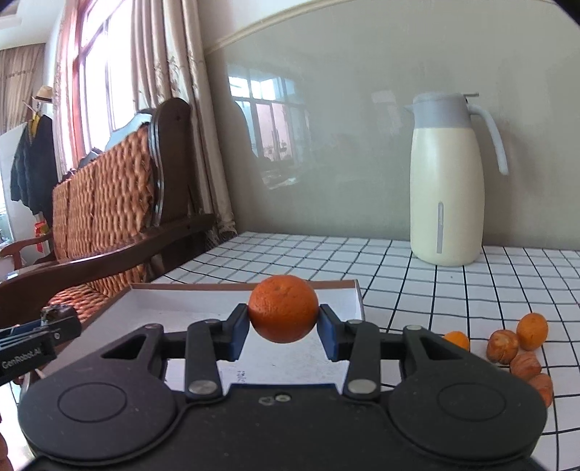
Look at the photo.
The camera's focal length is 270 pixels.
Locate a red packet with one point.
Not in frame.
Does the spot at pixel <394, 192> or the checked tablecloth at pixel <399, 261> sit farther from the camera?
The spot at pixel <394, 192>.
